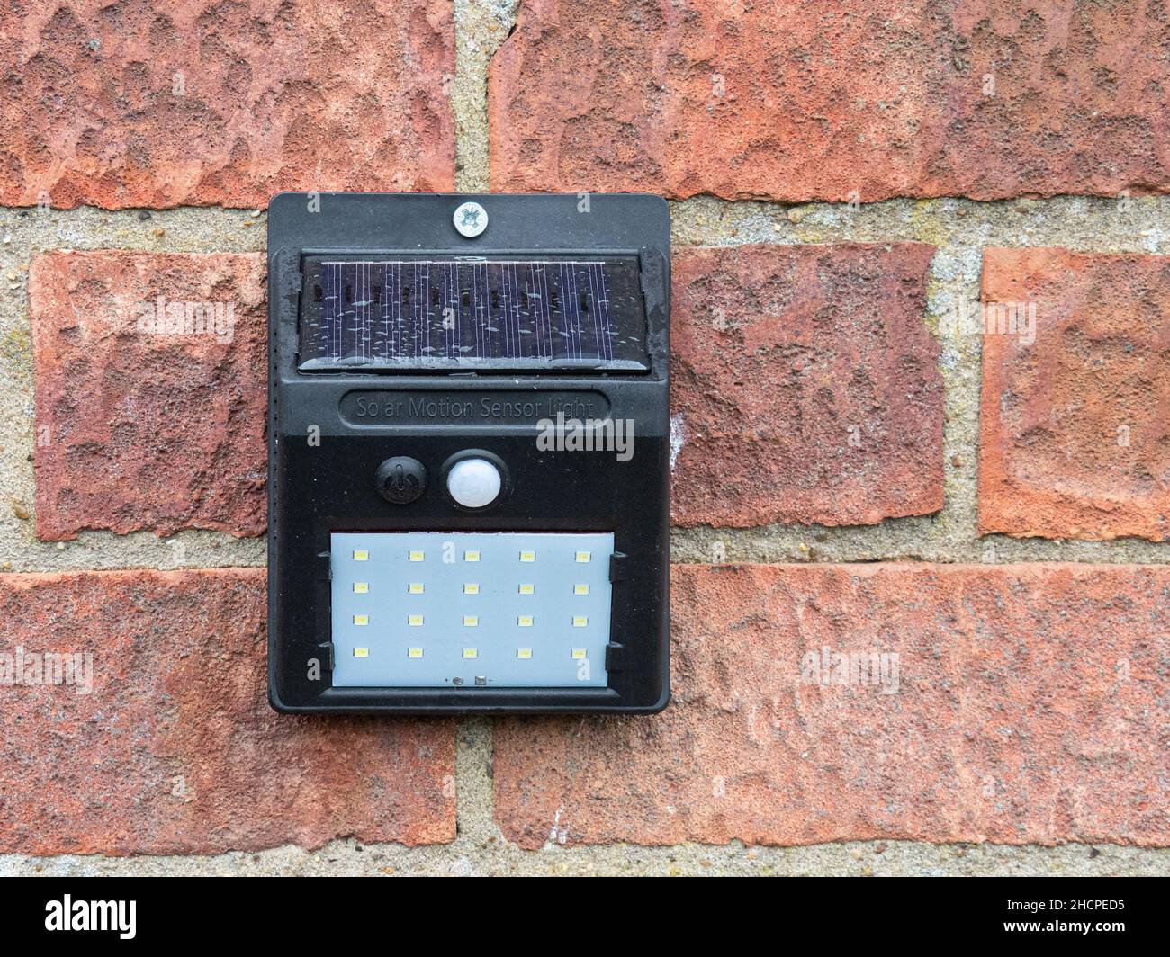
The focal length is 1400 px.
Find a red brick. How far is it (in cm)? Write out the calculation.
Pixel: (148, 396)
Edges: (135, 253), (160, 533)
Size in pixels = √((160 - 135)² + (533 - 253)²) = 281 px
Actual size ≈ 6.9 cm
Depth = focal length × actual size / size in pixels = 1400 × 6.9 / 281 = 34.4 cm
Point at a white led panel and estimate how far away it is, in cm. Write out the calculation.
Pixel: (471, 610)
Edges: (332, 610), (608, 610)
Size in pixels = 608 - 332 = 276 px
Actual size ≈ 6.5 cm
Depth = focal length × actual size / size in pixels = 1400 × 6.5 / 276 = 33.0 cm
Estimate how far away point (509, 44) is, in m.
0.344
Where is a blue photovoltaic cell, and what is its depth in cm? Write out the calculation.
Pixel: (472, 314)
Edges: (303, 314), (643, 311)
Size in pixels = √((643 - 303)² + (314 - 311)²) = 340 px
Actual size ≈ 7.8 cm
Depth = focal length × actual size / size in pixels = 1400 × 7.8 / 340 = 32.1 cm
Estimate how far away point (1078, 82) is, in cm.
34.6
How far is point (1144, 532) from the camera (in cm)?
35.2
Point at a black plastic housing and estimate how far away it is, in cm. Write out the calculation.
Pixel: (440, 439)
Edges: (451, 197), (479, 709)
Size in pixels = √((479 - 451)² + (709 - 197)²) = 513 px
Actual size ≈ 11.9 cm
Depth = focal length × actual size / size in pixels = 1400 × 11.9 / 513 = 32.5 cm
